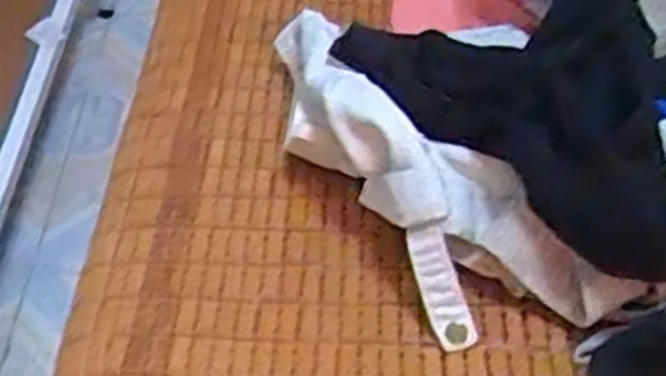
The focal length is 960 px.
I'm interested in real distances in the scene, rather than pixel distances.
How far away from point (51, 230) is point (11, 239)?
0.060 metres

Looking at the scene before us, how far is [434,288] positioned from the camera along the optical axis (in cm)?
63.7

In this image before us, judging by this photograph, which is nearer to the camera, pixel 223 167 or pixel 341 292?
pixel 341 292

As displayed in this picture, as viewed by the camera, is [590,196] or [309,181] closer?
[590,196]

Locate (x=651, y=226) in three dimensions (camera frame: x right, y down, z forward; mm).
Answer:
(198, 24, 603)

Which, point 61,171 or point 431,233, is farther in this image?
point 61,171

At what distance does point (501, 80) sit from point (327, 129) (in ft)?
0.423

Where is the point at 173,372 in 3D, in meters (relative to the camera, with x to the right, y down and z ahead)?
(-0.105, 0.121, 0.634)

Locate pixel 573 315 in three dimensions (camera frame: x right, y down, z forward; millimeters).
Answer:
(158, 84, 640)

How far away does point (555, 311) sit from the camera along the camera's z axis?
0.646 metres

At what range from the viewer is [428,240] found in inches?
24.83

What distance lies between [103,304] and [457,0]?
17.83 inches

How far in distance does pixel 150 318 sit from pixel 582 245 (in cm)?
29.4

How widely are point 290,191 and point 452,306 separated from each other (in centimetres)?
17.7

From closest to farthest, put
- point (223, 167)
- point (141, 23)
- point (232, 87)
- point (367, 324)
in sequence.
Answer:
point (367, 324) < point (223, 167) < point (232, 87) < point (141, 23)

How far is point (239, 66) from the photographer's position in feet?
2.749

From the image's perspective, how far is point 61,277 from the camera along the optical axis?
1.391 metres

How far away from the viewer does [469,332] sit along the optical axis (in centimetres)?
63.7

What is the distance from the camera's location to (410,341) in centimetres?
64.8

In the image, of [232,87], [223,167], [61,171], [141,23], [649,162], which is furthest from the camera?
[141,23]

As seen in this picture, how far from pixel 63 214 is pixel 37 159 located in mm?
111

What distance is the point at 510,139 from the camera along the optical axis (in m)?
0.658

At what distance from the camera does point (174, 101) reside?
0.825 m
